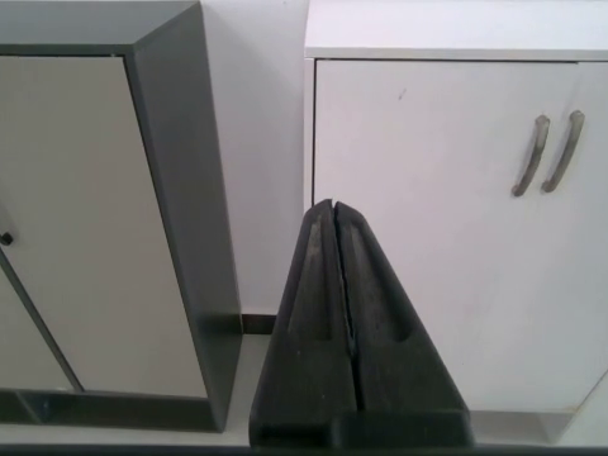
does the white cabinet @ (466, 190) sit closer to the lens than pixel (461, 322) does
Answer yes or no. yes
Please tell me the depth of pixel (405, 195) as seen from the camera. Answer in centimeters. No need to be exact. around 49 cm
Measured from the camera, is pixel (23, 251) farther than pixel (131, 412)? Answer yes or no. no
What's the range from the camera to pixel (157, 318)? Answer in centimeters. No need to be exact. around 64 cm
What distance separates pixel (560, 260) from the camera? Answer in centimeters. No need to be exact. around 54 cm
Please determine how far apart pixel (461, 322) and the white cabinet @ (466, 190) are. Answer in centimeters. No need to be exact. around 23 cm
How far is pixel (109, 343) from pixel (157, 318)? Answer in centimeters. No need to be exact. around 12 cm
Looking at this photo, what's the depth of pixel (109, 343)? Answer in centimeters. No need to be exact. around 69 cm
